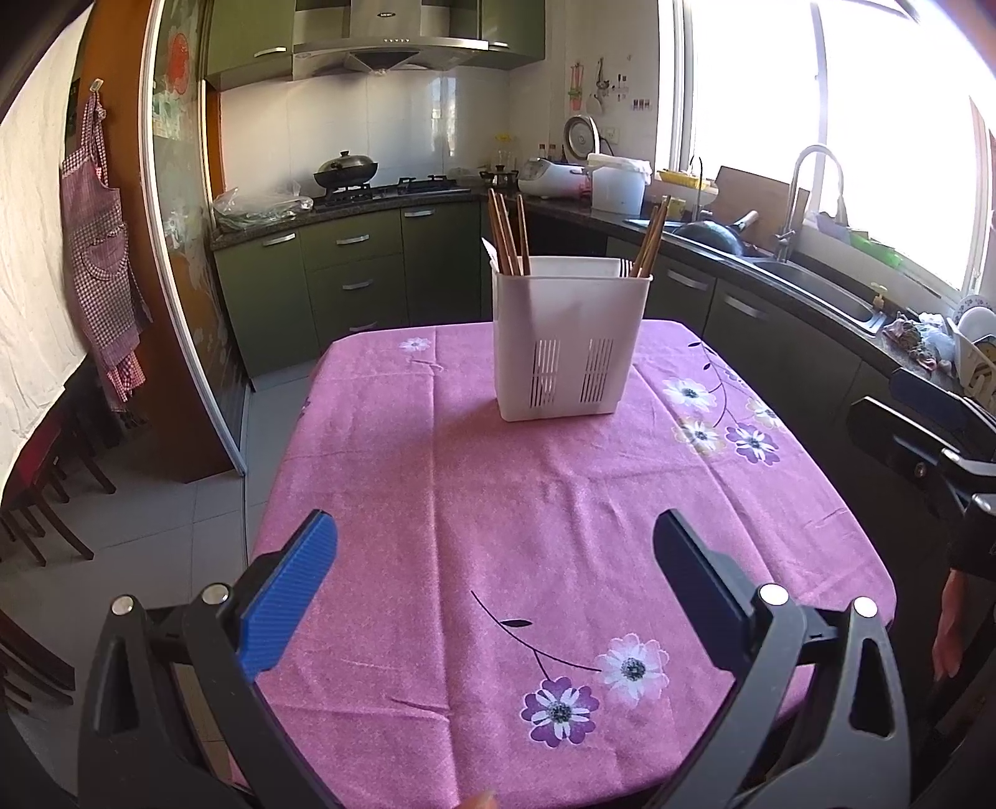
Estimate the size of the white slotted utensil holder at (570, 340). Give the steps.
Real span ≈ 16.3 cm
Edge pixels: (568, 257), (579, 414)
Span in pixels = sqrt((579 - 568)^2 + (414 - 257)^2) = 157 px
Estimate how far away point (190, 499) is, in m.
1.109
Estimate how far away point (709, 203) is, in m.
1.121
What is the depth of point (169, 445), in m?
1.056
